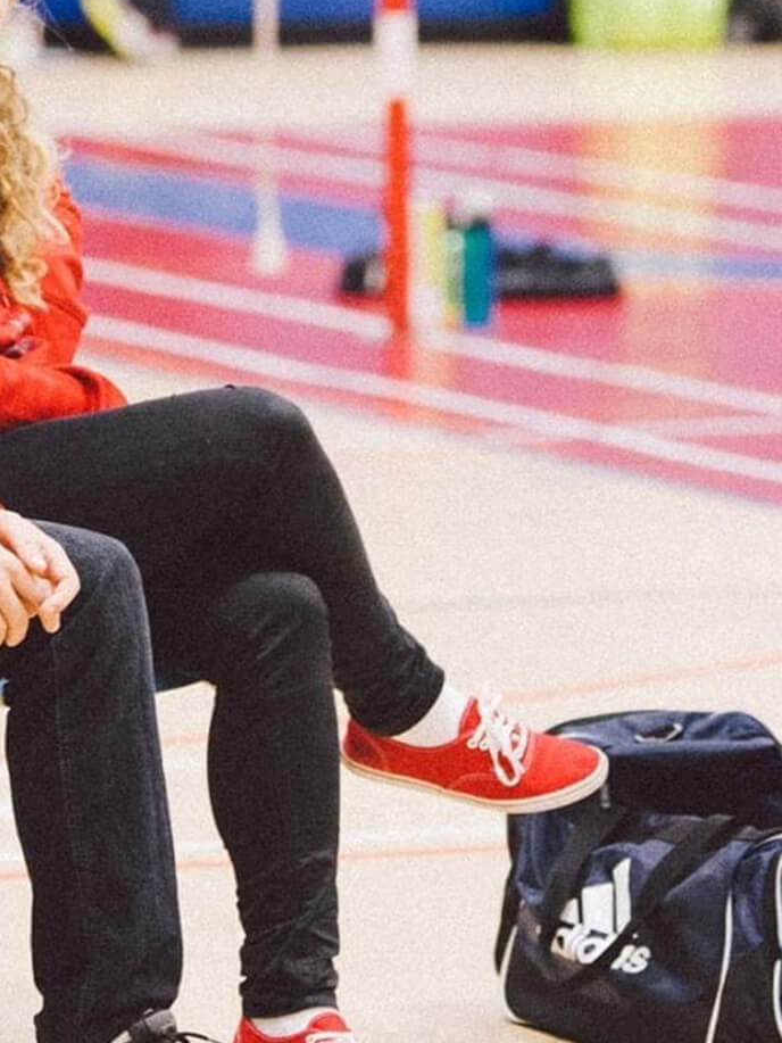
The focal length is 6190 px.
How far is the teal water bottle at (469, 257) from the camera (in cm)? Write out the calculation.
Edges: (469, 202), (481, 329)
Actual size ≈ 31.8 cm
Apparent size = √((481 - 469)² + (329 - 202)²) = 128 px
Depth = focal length × actual size / apparent size = 6190 × 31.8 / 128 = 1537.8 cm
